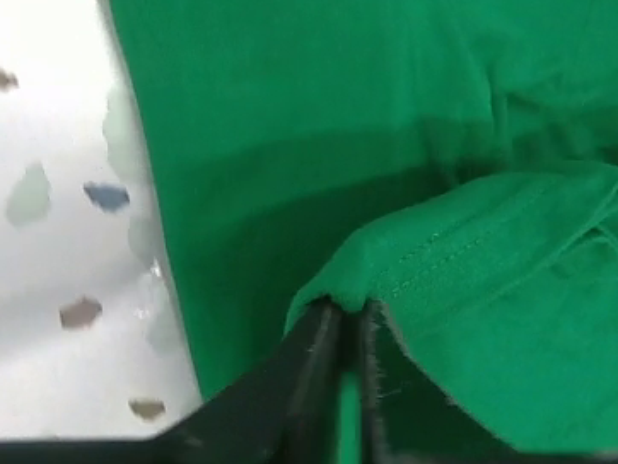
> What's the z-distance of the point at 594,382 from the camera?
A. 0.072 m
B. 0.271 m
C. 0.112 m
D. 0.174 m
B
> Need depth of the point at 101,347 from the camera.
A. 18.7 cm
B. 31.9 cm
A
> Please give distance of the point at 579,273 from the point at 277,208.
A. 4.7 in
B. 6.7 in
A
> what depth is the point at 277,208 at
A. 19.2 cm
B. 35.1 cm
A
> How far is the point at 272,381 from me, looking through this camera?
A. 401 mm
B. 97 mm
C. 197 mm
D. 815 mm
B
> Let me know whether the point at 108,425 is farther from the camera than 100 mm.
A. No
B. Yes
B
